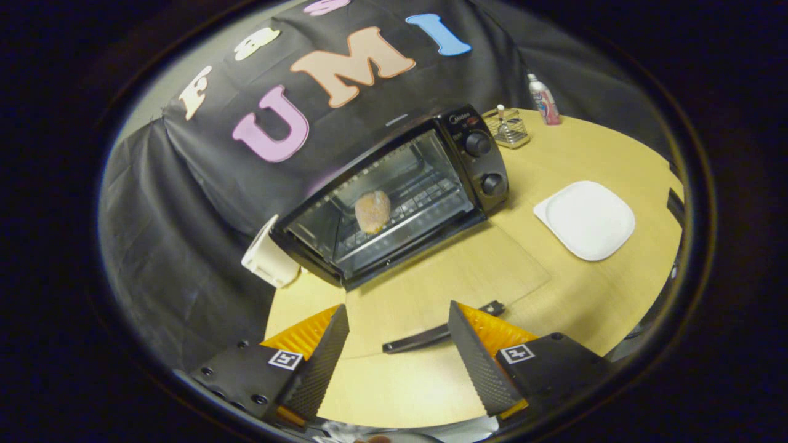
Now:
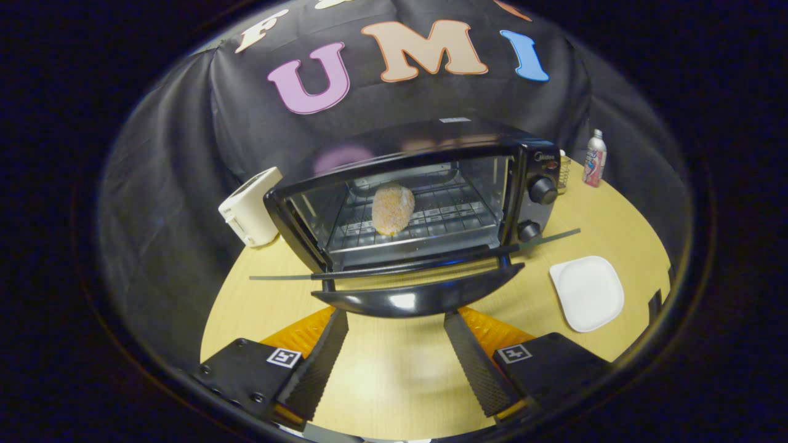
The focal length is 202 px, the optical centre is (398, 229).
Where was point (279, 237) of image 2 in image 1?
[301, 270]
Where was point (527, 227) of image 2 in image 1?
[487, 180]
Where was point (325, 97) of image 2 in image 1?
[293, 139]
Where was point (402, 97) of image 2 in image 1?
[357, 115]
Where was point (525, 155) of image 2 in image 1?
[442, 123]
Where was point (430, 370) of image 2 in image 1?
hidden
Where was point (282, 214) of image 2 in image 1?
[287, 243]
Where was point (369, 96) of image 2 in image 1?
[329, 125]
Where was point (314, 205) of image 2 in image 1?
[311, 229]
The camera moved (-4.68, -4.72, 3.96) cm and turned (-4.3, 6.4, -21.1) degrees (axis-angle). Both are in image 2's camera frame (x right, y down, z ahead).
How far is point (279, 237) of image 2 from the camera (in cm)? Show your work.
Match in image 1: (301, 270)
Lens distortion: too large to triangulate
Estimated depth: about 45.2 cm
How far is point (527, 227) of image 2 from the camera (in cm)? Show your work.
Match in image 1: (487, 180)
Lens distortion: too large to triangulate
Estimated depth: about 22.0 cm
